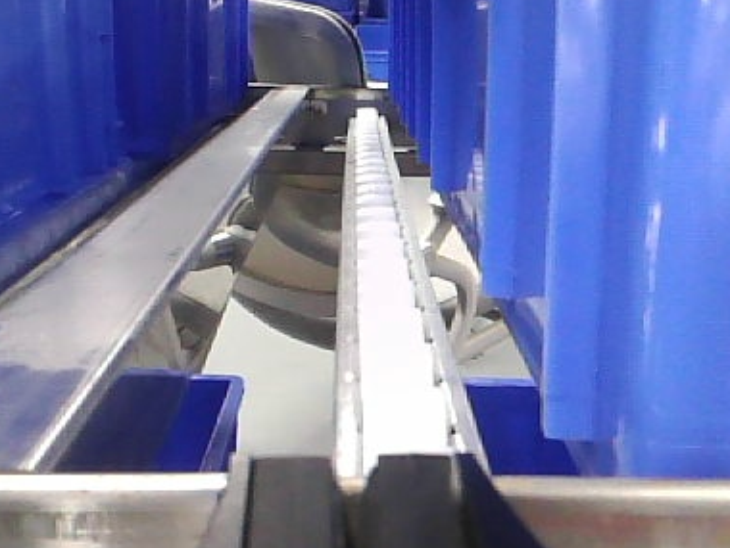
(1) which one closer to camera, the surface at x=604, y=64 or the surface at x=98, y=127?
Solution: surface at x=604, y=64
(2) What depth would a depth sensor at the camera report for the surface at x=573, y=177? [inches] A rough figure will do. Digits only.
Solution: 8
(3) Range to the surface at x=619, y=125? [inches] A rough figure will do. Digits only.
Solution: 8
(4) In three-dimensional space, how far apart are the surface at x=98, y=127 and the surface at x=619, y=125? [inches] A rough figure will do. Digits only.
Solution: 16
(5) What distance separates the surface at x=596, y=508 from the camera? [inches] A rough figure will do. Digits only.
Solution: 7
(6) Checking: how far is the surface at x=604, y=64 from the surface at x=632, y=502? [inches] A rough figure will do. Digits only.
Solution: 4
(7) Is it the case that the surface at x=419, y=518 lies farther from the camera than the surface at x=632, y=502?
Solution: nope
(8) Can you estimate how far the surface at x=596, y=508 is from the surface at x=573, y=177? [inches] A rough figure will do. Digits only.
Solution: 3
